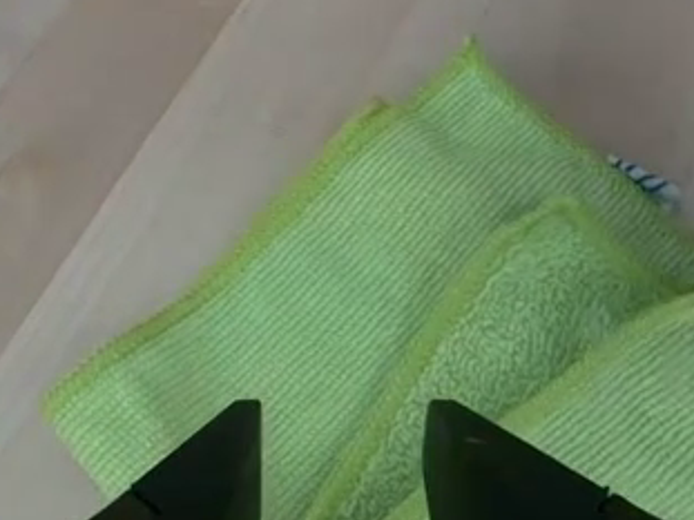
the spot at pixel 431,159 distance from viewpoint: 20.7 cm
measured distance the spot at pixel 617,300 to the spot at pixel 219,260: 10.2 cm
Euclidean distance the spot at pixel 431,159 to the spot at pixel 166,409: 9.9 cm
